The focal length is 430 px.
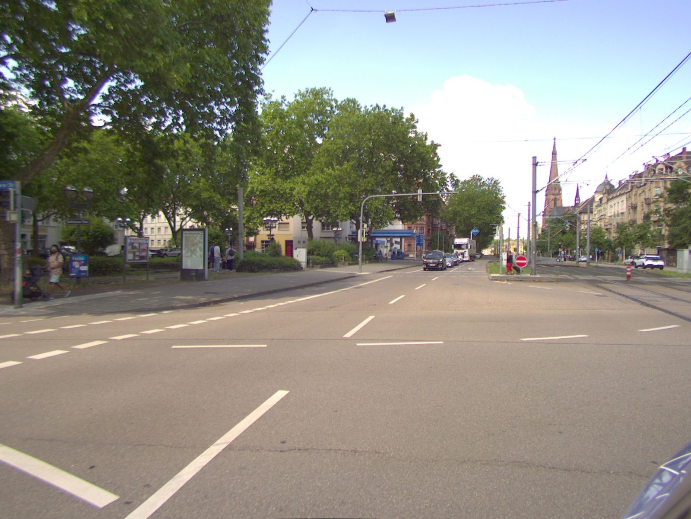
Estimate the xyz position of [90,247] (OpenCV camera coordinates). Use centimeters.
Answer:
(-2118, -94, 3482)

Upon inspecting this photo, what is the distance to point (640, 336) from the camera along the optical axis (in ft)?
26.2

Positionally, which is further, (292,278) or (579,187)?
(579,187)

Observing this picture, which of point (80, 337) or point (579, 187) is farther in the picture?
point (579, 187)

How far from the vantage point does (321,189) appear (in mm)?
49409

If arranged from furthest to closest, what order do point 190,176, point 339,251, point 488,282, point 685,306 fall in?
1. point 190,176
2. point 339,251
3. point 488,282
4. point 685,306

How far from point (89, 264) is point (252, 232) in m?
48.4

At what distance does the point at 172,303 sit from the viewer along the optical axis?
12368 millimetres

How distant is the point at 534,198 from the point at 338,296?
1857 cm

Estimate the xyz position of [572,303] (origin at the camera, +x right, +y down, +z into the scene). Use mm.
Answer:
(6722, 1252, 13030)

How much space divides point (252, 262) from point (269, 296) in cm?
1327

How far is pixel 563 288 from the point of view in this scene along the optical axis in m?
18.2

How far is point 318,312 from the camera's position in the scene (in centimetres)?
1080

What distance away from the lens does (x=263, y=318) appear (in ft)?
31.9

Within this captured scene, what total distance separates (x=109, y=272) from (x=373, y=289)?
1384 centimetres

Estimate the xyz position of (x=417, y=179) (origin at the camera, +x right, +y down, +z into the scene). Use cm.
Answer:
(950, -1026, 5742)

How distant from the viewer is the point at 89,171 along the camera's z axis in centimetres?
4154

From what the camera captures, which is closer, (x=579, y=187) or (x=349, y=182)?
(x=579, y=187)

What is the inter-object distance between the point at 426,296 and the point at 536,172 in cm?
1722

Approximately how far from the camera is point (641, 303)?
13.1 meters

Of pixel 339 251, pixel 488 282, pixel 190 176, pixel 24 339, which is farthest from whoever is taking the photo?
pixel 190 176

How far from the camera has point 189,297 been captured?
45.1ft

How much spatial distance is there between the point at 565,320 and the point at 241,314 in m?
7.57
